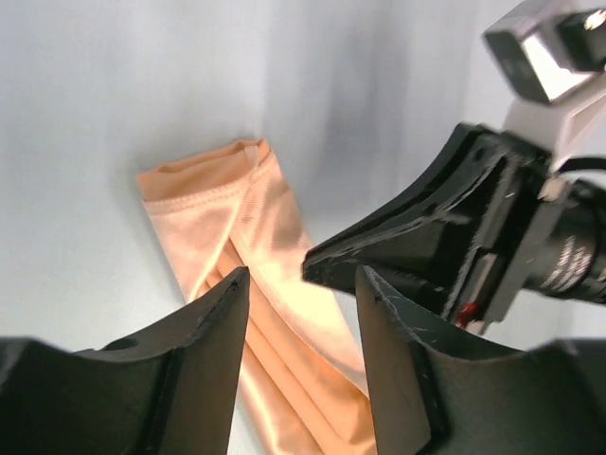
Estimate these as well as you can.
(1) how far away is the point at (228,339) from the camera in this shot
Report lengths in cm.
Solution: Maybe 10.7 centimetres.
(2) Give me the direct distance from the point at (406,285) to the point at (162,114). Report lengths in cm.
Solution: I get 15.9 centimetres.
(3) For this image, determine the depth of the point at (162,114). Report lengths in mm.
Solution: Maybe 204 millimetres.
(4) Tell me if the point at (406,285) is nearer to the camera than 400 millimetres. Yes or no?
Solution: Yes.
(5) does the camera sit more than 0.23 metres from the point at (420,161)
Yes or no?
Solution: Yes.
